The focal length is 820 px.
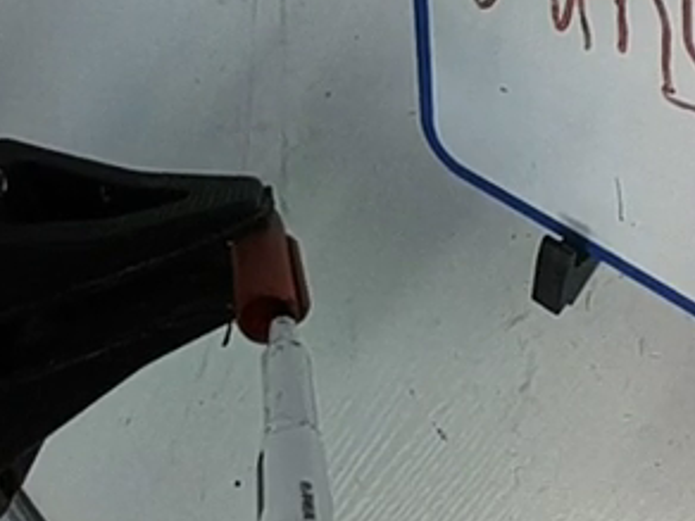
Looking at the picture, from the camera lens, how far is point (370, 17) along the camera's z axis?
1.243 ft

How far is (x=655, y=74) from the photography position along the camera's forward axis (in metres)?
0.218

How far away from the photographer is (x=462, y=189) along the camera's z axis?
0.343 meters

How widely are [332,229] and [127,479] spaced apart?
6.47 inches

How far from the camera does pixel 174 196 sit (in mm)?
174

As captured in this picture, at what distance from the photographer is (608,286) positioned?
0.308 metres

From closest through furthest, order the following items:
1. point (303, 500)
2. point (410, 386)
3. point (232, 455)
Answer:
1. point (303, 500)
2. point (410, 386)
3. point (232, 455)

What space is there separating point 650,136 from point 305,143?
7.30 inches

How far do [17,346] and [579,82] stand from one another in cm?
17.8

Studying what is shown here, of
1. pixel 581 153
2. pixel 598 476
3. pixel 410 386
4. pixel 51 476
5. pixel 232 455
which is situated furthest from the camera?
pixel 51 476

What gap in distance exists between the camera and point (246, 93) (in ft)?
1.325

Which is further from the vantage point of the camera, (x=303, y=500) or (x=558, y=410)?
(x=558, y=410)

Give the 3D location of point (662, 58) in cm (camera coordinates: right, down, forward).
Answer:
(8.9, -5.5, 21.3)

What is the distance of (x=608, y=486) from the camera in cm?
29.5

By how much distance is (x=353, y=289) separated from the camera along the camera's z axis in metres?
0.358

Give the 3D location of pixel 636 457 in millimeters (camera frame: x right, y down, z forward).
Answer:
(109, 75, 292)

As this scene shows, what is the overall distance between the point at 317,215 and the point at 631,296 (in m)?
0.145

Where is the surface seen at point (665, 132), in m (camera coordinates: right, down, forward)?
(0.095, -0.037, 0.231)

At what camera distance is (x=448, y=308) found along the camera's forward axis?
337mm

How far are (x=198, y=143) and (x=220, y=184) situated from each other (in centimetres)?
24.9

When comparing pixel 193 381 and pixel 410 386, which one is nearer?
pixel 410 386

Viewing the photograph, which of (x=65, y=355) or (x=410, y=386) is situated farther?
(x=410, y=386)

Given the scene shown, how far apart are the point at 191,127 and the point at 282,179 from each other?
66 millimetres
